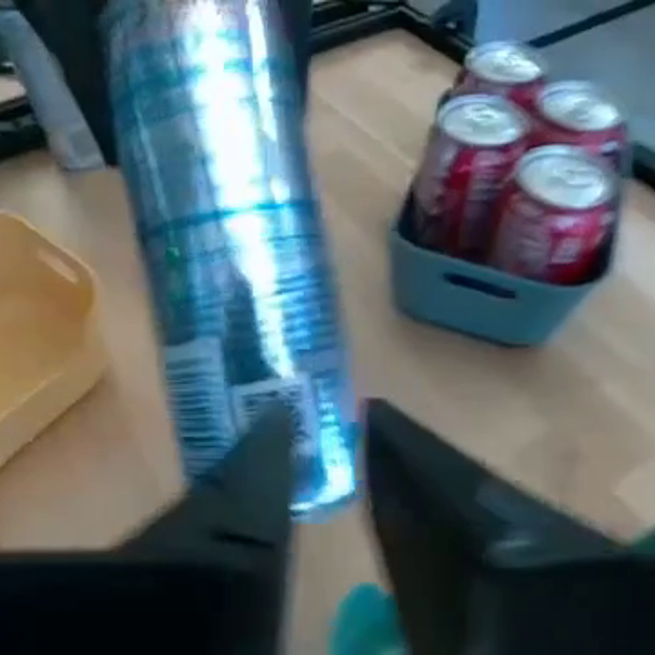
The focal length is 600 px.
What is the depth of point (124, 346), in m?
0.438
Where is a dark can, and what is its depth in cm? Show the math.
Pixel: (555, 208)
Edges: (529, 277), (582, 151)
Span in pixels = √((582 − 529)² + (277 − 151)²) = 137 px
True span ≈ 7.9 cm
Distance from the camera = focal length × true span ÷ span in pixels = 600 × 7.9 ÷ 137 = 34.6 cm
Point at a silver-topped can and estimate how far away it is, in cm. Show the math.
Pixel: (506, 70)
Edges: (464, 65), (545, 80)
Span in pixels = √((545 − 464)² + (80 − 65)²) = 82 px
True span ≈ 5.5 cm
Distance from the camera = focal length × true span ÷ span in pixels = 600 × 5.5 ÷ 82 = 40.2 cm
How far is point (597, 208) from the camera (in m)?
0.328
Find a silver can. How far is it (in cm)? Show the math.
Pixel: (202, 79)
Edges: (148, 270), (324, 239)
Span in pixels = √((324 − 148)² + (270 − 239)²) = 179 px
True span ≈ 4.6 cm
Distance from the camera = focal length × true span ÷ span in pixels = 600 × 4.6 ÷ 179 = 15.4 cm
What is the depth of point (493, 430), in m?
0.381
